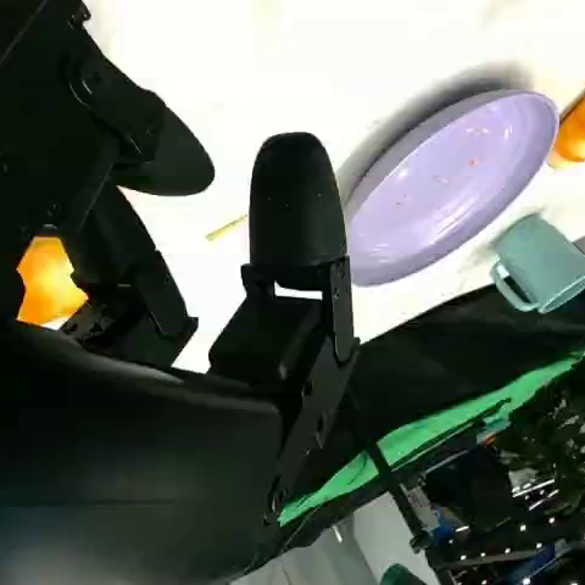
If this photo were placed immediately to the right of another photo, would the mug be closer to the join than to this photo's outer edge?
A: no B: yes
A: no
To get the mug out of the picture by the longest sideways route, do I slide it left or right?
A: left B: right
A: left
